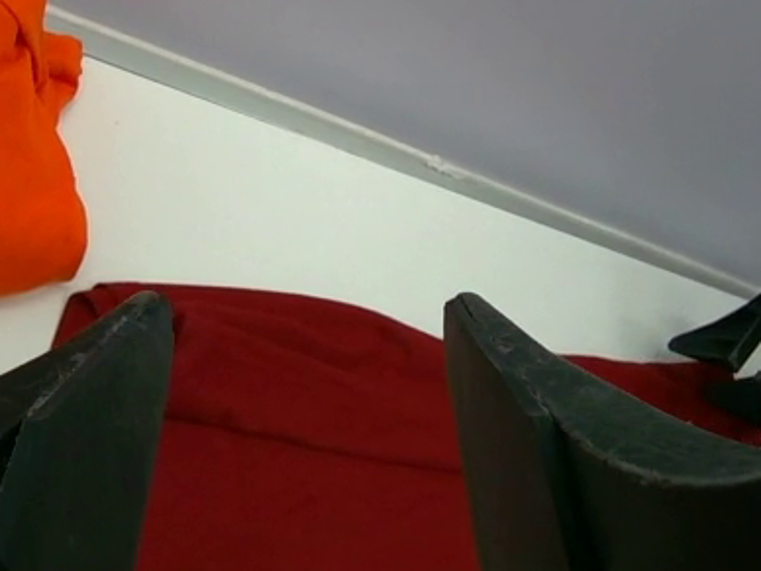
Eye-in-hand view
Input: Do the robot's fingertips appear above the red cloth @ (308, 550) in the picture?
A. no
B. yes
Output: B. yes
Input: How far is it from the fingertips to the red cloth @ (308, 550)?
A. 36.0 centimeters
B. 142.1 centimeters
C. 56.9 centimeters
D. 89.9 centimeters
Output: A. 36.0 centimeters
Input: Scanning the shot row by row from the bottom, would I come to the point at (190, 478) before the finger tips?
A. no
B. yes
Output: B. yes
